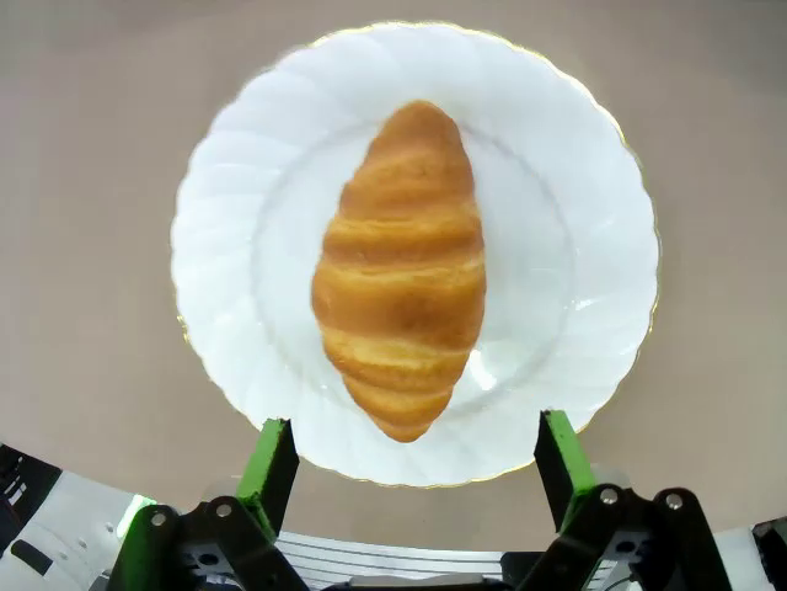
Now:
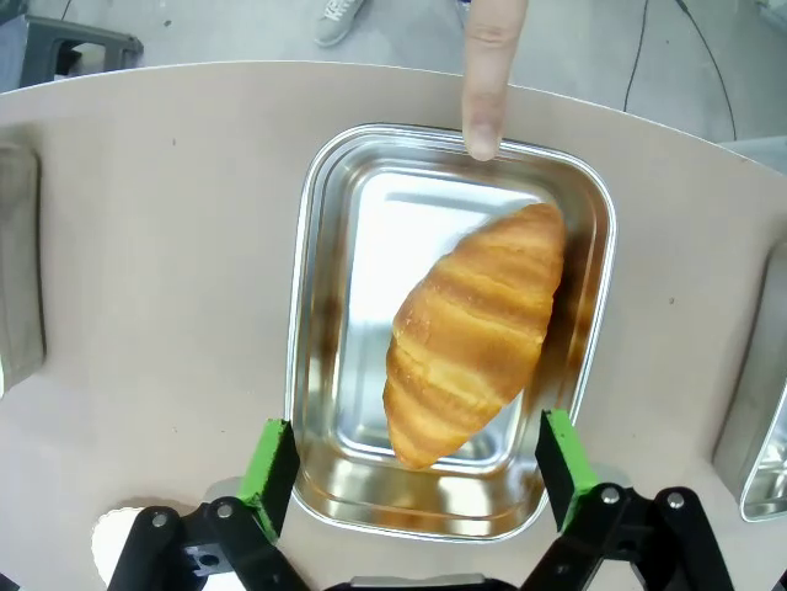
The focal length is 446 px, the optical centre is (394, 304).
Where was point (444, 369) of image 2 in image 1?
moved
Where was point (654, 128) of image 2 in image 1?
out of view
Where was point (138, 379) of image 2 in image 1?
out of view
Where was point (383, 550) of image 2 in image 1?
[726, 85]
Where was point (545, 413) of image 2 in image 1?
on the gripper
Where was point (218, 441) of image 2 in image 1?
out of view
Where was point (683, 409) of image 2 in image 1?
out of view
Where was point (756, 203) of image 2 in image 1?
out of view
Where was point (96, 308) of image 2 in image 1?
out of view
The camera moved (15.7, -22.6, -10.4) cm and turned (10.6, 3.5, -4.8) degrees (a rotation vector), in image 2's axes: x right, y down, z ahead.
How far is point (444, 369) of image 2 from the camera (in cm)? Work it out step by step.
Match in image 1: it moved, so can't triangulate
Depth ~ 19.0 cm
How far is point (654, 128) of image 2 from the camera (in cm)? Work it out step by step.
Match in image 1: out of view, so can't triangulate
Depth ~ 20.2 cm
